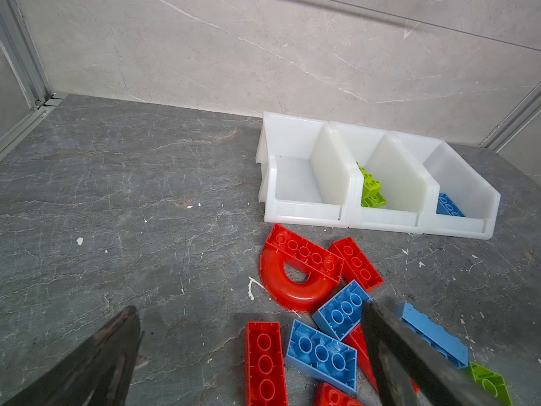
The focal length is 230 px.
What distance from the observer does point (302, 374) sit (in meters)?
0.226

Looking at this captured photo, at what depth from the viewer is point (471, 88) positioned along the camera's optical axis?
1.999 feet

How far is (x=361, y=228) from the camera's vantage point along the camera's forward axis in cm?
33.5

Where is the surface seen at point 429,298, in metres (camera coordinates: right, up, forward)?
(0.204, -0.115, 0.318)

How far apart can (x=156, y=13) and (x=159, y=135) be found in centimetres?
21.3

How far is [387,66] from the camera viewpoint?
0.535 meters

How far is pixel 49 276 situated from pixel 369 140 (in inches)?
19.59

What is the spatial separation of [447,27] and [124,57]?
26.84 inches

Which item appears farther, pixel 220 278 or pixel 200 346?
pixel 220 278

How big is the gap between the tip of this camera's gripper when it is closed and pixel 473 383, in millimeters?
67

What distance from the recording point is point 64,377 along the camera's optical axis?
0.061 m

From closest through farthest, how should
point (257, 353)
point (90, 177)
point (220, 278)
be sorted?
point (257, 353)
point (220, 278)
point (90, 177)

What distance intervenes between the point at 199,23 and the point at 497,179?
755mm

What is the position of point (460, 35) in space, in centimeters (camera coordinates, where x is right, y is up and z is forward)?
(41.4, 34.5, 51.6)

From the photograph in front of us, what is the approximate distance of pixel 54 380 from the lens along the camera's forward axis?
0.195 ft

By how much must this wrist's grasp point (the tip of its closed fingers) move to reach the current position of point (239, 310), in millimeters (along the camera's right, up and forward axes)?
(-26, -61, 152)

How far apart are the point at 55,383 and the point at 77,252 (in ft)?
0.795

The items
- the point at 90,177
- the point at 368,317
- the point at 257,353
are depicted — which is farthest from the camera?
the point at 90,177

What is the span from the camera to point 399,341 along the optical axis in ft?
0.238

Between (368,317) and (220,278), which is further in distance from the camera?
(220,278)

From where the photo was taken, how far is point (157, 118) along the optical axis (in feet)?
1.426

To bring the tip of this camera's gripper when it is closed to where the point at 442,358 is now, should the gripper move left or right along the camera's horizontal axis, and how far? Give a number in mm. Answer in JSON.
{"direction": "right", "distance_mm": 52}

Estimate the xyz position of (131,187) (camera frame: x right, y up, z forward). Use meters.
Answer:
(-0.203, 0.021, 0.315)

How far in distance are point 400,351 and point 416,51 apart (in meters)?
0.646

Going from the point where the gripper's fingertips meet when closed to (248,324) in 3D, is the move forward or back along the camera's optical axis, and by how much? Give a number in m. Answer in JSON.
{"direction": "forward", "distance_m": 0.123}

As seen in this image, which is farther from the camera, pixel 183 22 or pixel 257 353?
pixel 183 22

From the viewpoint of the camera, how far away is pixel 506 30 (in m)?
0.524
